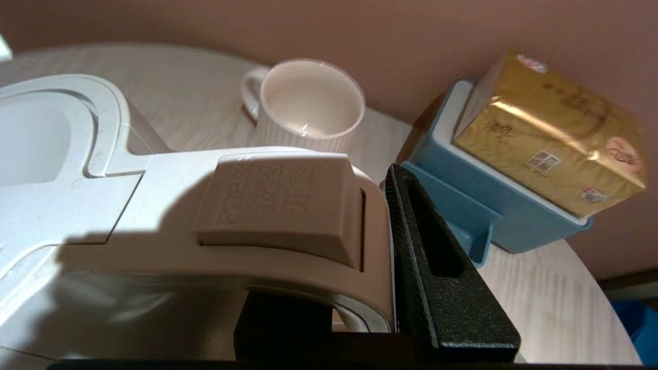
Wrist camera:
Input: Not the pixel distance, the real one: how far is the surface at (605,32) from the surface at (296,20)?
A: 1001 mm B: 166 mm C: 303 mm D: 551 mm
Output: C
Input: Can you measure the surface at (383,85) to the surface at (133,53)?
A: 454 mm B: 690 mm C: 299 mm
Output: C
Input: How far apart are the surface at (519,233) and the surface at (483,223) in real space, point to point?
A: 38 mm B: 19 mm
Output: A
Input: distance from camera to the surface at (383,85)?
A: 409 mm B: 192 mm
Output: A
